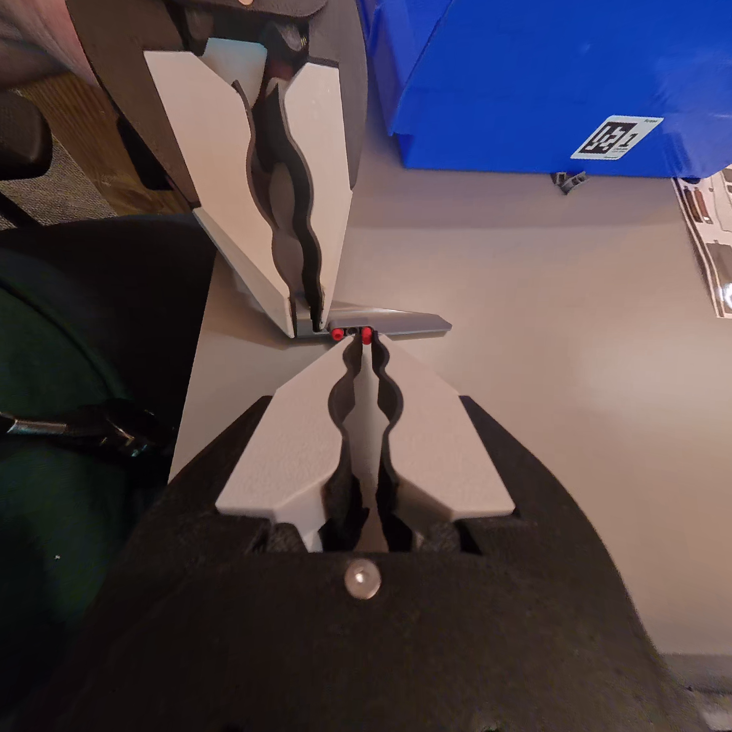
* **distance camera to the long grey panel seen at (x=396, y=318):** 7 inches
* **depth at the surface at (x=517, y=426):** 7 inches
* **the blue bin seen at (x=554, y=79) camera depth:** 6 inches
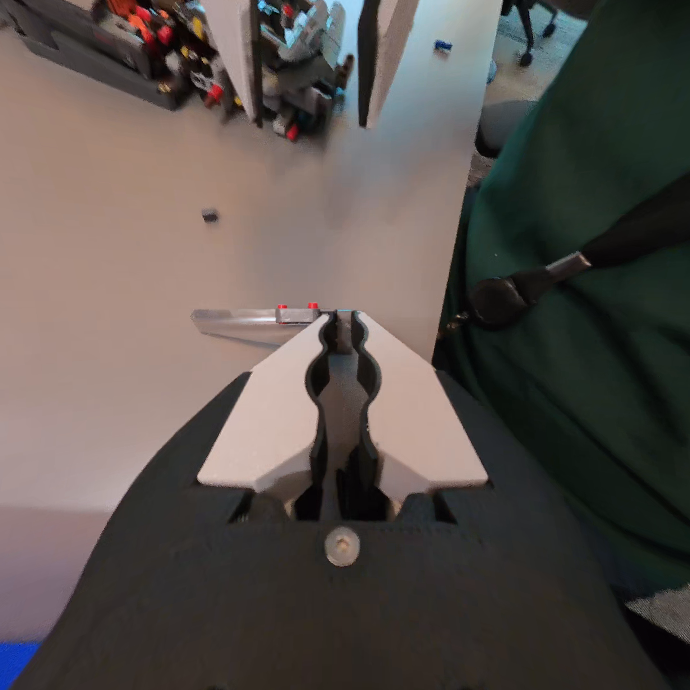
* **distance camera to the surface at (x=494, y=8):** 12 inches
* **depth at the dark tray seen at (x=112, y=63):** 7 inches
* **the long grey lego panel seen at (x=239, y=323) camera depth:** 6 inches
